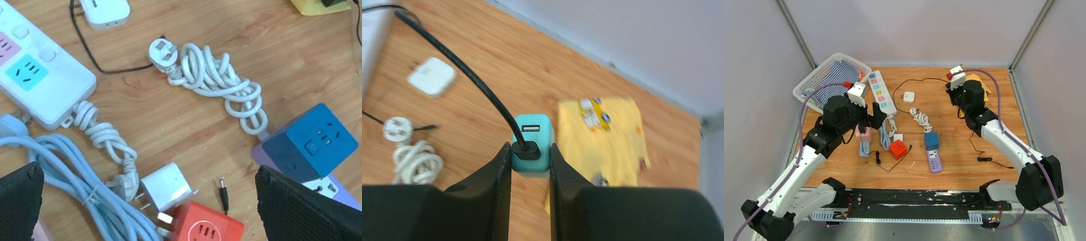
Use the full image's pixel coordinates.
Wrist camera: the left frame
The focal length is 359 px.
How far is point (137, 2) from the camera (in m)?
0.486
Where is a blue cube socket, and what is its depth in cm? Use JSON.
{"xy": [311, 142], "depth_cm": 35.5}
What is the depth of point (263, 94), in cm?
47.2
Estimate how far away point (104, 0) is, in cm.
45.8
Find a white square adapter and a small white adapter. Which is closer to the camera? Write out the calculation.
White square adapter: pixel (104, 3), depth: about 45.7 cm
Small white adapter: pixel (168, 186), depth: about 38.0 cm
Comparison: 38.0 < 45.7
Answer: small white adapter
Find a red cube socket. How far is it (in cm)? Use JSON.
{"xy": [205, 238], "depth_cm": 33.6}
